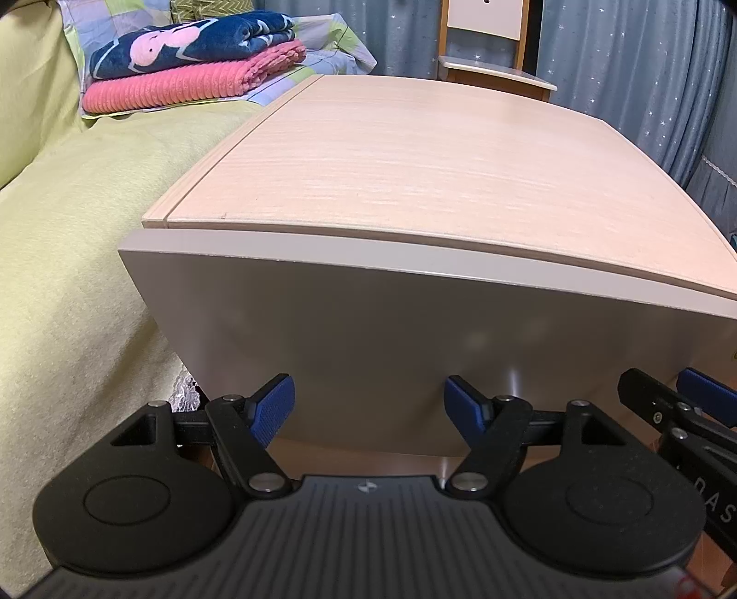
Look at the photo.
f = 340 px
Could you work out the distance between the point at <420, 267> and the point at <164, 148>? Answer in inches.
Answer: ~16.4 inches.
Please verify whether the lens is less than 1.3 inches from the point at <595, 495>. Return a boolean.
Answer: False
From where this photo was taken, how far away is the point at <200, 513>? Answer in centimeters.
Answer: ~4.8 centimeters.
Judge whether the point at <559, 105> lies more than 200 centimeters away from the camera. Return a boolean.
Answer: False
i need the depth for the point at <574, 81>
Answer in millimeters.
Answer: ~1066 millimeters.
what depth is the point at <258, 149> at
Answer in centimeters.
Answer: ~18.2 centimeters.
